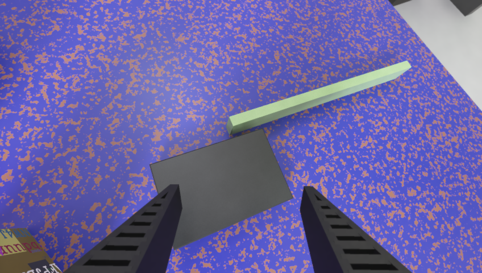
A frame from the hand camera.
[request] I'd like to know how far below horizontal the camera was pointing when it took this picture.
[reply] roughly 67°
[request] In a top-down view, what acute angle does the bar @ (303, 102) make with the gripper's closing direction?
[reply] roughly 24°
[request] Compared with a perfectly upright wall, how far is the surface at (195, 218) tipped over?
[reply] roughly 90°
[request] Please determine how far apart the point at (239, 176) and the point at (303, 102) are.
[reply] roughly 8.5 centimeters
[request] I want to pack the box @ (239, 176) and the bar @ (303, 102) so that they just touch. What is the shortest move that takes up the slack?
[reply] roughly 0.8 centimeters
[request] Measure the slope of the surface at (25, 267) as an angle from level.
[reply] roughly 90°
